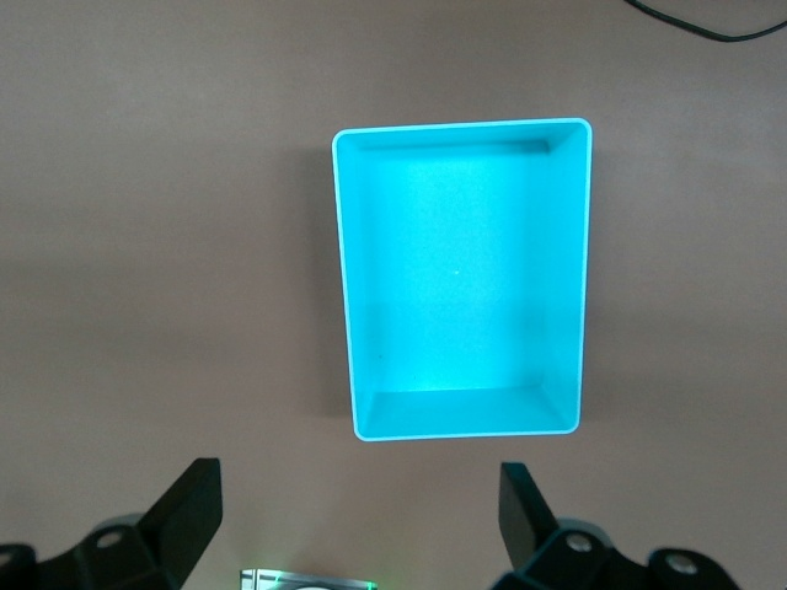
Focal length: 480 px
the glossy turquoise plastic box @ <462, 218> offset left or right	right 92 mm
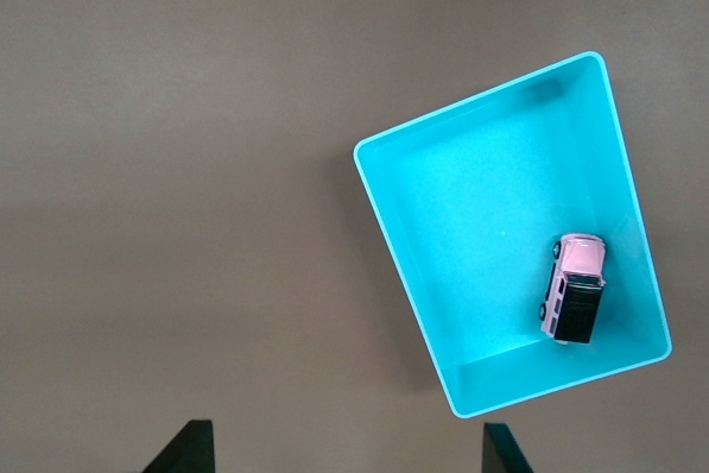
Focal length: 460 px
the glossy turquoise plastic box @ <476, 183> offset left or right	right 125 mm
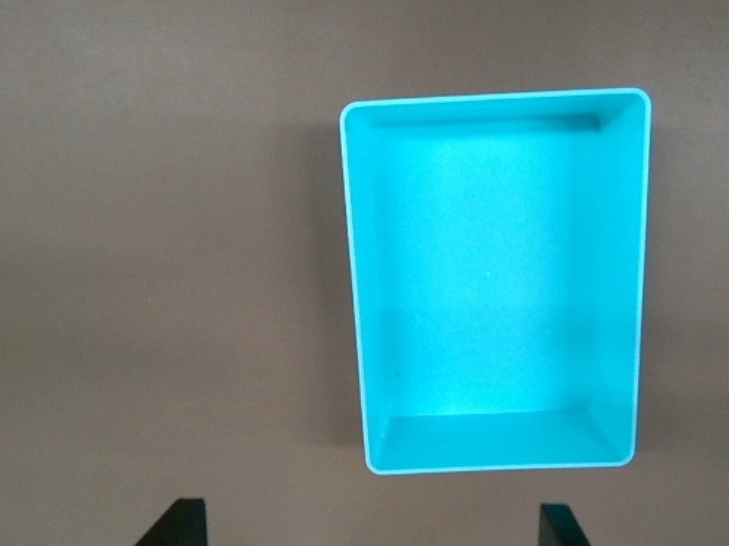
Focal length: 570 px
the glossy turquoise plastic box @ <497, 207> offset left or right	right 95 mm
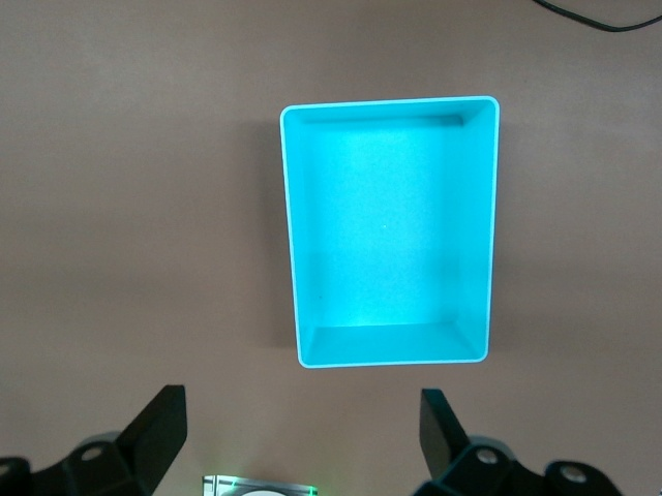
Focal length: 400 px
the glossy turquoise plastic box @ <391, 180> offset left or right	right 95 mm
